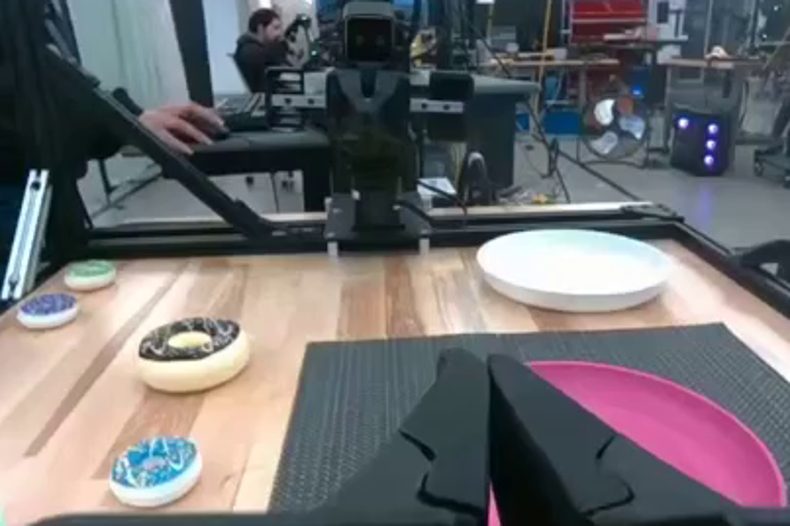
Prompt: Suppose a robot drags the pink plate at pixel [667, 419] a little to the left. Relative to the image, is that toward the centre or away from the centre?
Response: toward the centre

Prompt: Should someone behind the camera, looking the same way, grab the tiny cream donut at pixel [193, 352] with their left or right hand if they want to reach across their body?
Response: right

